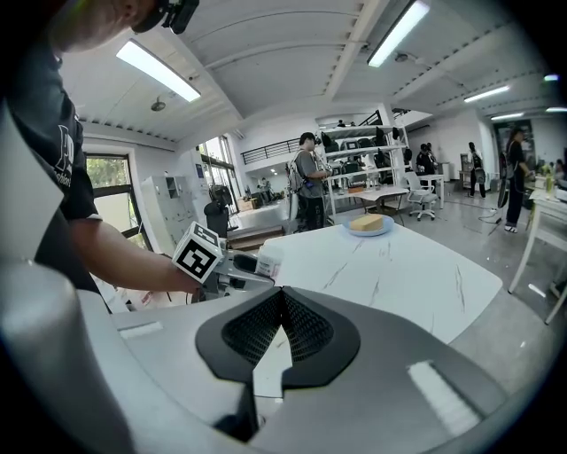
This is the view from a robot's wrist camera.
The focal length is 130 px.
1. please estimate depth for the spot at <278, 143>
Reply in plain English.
The distance between the camera and the spot at <278, 143> comes out to 4.4m.
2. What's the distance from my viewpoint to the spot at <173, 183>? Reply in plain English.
The distance between the lens and the spot at <173, 183> is 2.1m.
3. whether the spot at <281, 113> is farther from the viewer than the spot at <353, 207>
no
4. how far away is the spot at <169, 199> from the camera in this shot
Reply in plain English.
In this image, the depth of the spot at <169, 199> is roughly 2.0m.
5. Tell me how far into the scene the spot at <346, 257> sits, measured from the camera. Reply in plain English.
Seen from the camera, the spot at <346, 257> lies at a depth of 0.4m.
